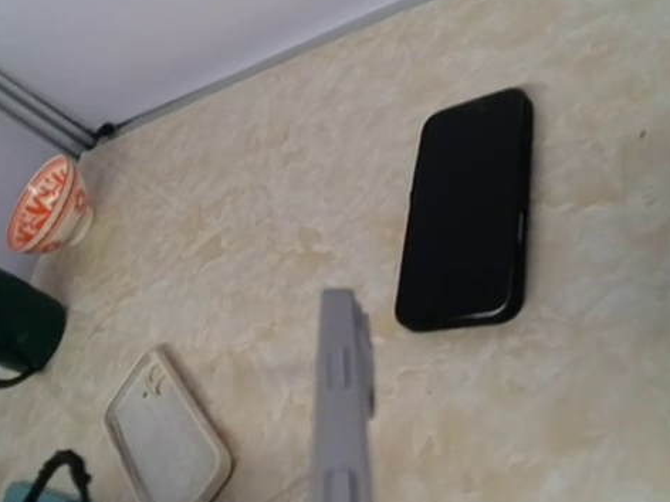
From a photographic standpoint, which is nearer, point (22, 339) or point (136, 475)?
point (136, 475)

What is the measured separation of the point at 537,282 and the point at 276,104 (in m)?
0.330

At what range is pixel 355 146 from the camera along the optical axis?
0.521m

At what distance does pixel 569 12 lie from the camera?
1.453ft

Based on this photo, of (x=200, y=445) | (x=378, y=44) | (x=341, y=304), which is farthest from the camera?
(x=378, y=44)

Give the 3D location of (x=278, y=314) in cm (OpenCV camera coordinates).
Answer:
(-3.8, 4.3, 48.9)

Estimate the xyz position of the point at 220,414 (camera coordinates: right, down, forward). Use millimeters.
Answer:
(-77, 110, 478)

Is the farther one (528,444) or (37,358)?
(37,358)

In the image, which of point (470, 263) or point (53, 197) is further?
point (53, 197)

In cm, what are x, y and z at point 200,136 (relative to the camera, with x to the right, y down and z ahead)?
(-12.9, -11.0, 68.5)

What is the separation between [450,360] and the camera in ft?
1.250

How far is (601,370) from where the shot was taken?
32.4cm

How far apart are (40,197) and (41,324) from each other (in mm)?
168

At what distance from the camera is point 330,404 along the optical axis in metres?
0.120

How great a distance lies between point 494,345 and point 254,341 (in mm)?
185

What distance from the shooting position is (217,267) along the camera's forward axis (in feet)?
1.842

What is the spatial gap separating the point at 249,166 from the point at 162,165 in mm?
149

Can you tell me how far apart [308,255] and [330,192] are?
0.051 meters

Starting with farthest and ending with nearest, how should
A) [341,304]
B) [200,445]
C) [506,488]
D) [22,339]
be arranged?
[22,339] > [200,445] > [506,488] > [341,304]

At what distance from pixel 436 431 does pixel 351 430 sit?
0.266 m

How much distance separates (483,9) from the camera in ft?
1.645

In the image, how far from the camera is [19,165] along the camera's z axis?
2.837 feet

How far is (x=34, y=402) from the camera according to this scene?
2.159 ft
